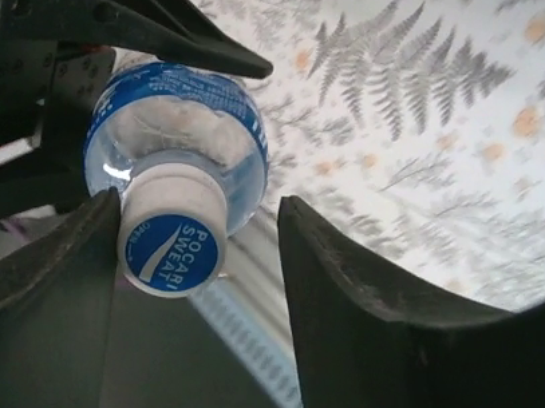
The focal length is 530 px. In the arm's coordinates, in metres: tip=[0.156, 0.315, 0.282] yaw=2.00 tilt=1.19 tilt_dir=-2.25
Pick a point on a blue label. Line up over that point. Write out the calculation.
Blue label: pixel (172, 252)
Going straight down, the gripper lands at: (519, 199)
Gap right in the image: about 0.003 m
Gap up in the image: about -0.013 m
Image right, in the arm's axes = (cos(yaw), sin(yaw)) = (cos(2.00), sin(2.00)) = (-0.416, 0.909)
Image up, in the arm's axes = (-sin(yaw), cos(yaw)) = (-0.909, -0.416)
Move = gap right * image right + gap up * image up = 0.003 * (-0.416, 0.909) + (-0.013) * (-0.909, -0.416) = (0.011, 0.008) m
Goal = tip + move = (0.156, 0.315) + (0.011, 0.008) = (0.167, 0.323) m
Length of the move = sqrt(0.011^2 + 0.008^2) = 0.014 m
Already lined up (within 0.02 m)? 0.014 < 0.02, so yes
